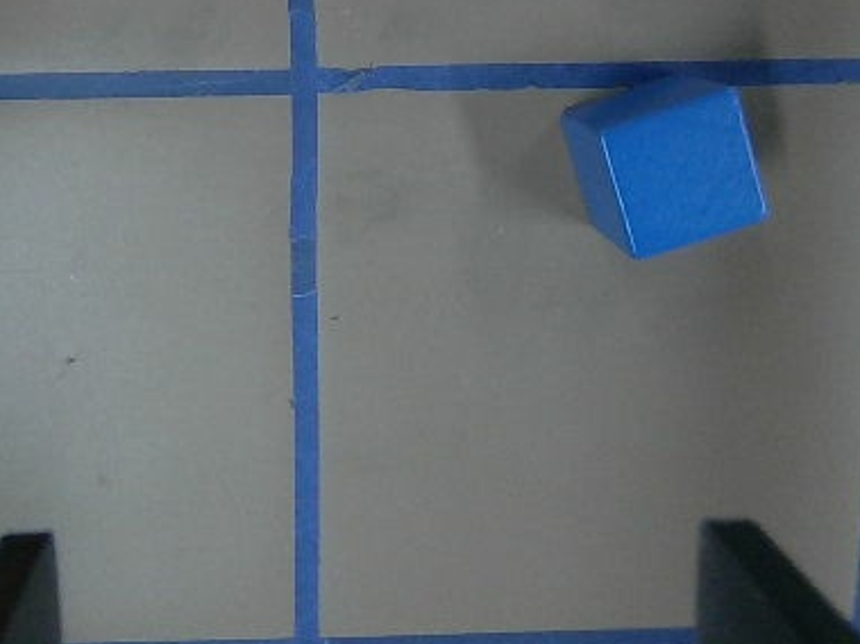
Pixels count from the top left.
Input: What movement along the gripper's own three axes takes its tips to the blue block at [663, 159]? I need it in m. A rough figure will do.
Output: 0.11 m right, then 0.04 m up, then 0.20 m forward
